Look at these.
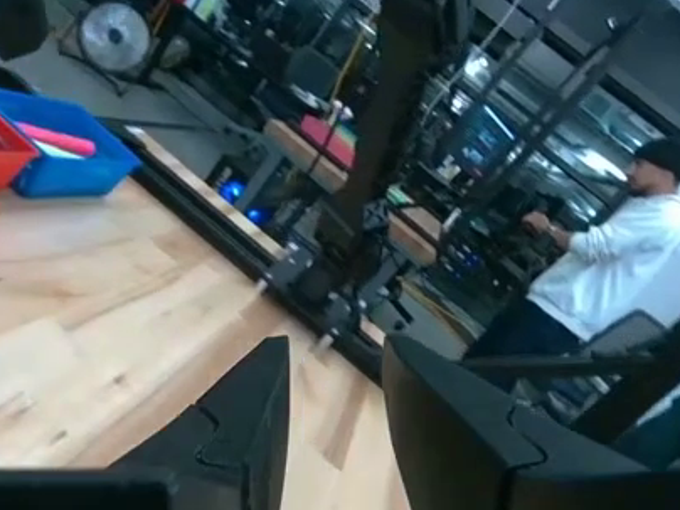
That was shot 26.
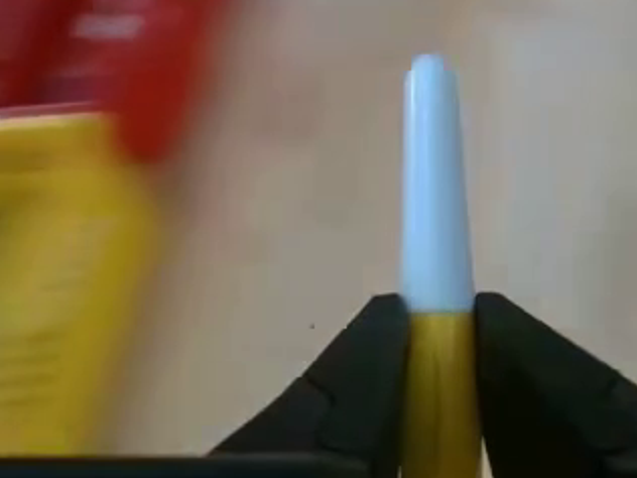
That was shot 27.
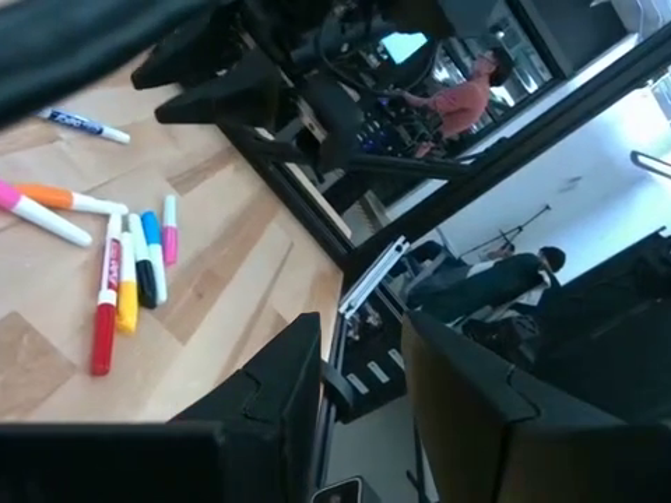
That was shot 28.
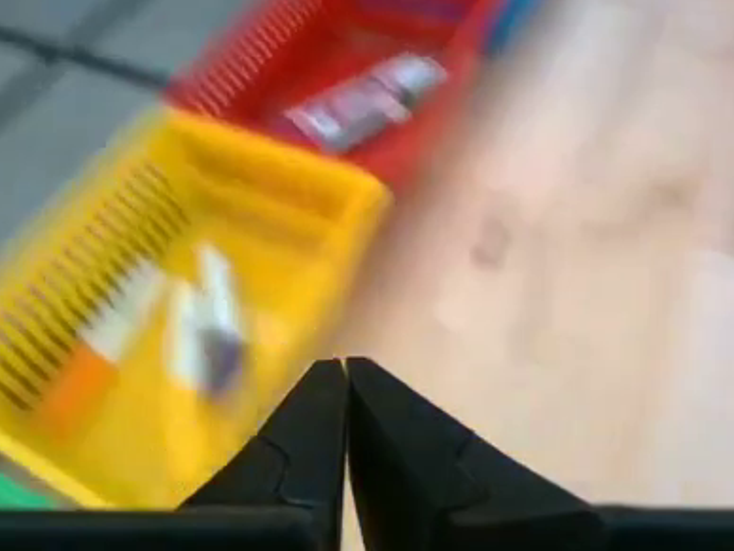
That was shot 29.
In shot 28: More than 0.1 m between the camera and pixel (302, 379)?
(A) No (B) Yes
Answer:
A
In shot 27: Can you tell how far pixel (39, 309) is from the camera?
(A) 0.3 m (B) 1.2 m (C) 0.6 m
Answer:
A
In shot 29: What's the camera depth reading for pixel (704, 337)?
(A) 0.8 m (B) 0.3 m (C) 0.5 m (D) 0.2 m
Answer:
B
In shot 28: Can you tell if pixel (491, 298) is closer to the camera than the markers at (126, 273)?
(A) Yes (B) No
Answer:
B
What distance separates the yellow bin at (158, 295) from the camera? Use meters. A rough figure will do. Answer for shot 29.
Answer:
0.3 m
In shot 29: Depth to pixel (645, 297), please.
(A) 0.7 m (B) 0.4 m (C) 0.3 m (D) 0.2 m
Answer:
C
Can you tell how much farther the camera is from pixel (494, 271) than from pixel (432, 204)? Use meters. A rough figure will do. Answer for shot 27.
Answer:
0.1 m
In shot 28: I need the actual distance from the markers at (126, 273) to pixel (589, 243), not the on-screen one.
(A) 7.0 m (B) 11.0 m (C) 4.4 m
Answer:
C
